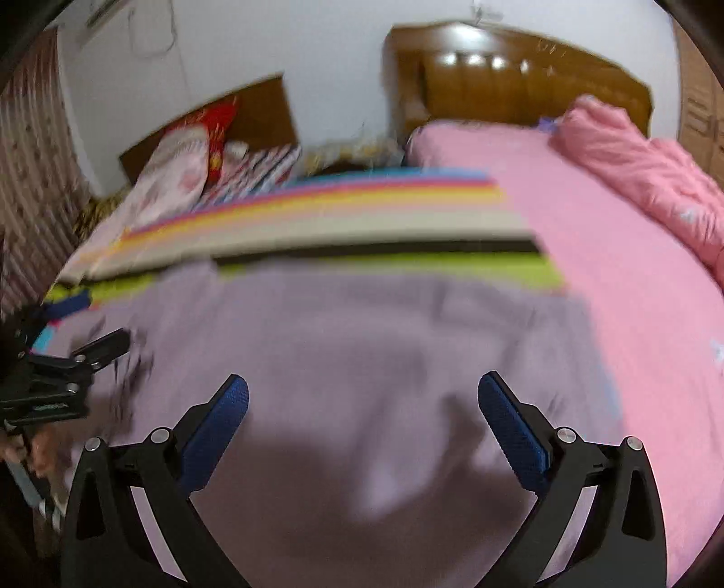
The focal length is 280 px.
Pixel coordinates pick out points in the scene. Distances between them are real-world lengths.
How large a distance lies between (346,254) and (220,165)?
131.4 cm

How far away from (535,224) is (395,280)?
0.387 meters

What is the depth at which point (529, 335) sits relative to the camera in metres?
0.163

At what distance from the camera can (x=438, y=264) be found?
25.6 centimetres

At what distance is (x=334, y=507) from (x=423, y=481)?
0.046m

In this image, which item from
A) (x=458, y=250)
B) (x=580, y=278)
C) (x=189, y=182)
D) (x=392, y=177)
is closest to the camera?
(x=458, y=250)

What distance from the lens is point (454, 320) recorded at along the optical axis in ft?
0.605

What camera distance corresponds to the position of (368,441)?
5.31 inches

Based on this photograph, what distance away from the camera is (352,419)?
0.479 ft

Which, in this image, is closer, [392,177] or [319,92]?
[392,177]

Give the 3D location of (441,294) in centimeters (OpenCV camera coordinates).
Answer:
(5.8, -0.4, 20.0)

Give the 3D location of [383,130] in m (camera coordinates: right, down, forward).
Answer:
(0.113, -0.960, 1.372)

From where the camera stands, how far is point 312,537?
0.101 meters

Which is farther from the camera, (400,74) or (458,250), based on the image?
(400,74)

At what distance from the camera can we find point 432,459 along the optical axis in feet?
0.399

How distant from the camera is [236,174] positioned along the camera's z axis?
1.231m

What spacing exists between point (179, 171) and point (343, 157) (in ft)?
2.593
